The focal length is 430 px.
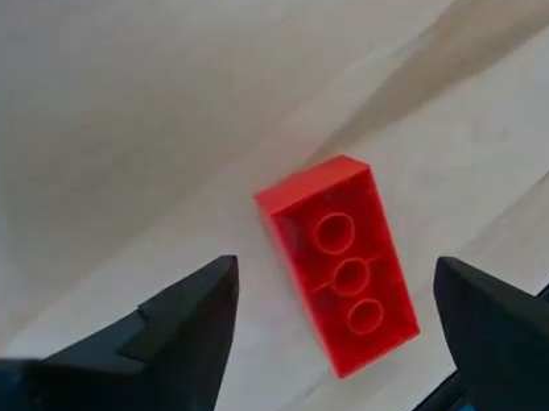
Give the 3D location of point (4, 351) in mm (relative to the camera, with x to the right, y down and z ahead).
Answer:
(-84, 46, 139)

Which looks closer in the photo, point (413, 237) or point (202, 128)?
point (202, 128)

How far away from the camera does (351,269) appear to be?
137 mm

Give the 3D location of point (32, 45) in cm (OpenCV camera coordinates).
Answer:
(-6.3, -4.2, 11.6)

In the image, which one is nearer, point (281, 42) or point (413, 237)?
point (281, 42)

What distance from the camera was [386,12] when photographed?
137mm

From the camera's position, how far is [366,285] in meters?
0.137

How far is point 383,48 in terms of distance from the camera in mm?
141

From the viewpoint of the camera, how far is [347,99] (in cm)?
14.3

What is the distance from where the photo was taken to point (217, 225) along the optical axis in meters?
0.145

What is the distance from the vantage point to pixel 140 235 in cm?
13.9

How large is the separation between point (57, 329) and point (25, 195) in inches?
1.78

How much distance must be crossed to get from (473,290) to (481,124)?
0.097 metres

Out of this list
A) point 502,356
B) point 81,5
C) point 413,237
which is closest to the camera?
point 502,356

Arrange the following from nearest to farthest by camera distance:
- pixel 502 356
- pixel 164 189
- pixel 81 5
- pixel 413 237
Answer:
pixel 502 356
pixel 81 5
pixel 164 189
pixel 413 237

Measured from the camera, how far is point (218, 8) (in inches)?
4.91

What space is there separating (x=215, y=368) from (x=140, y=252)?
6.6cm

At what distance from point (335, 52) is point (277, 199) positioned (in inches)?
2.04

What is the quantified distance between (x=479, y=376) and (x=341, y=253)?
5.7 cm

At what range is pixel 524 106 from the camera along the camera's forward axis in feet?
0.534

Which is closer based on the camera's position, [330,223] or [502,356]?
[502,356]

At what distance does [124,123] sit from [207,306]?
0.072m

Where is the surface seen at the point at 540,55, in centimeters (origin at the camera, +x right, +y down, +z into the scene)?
(10.3, -5.8, 15.7)
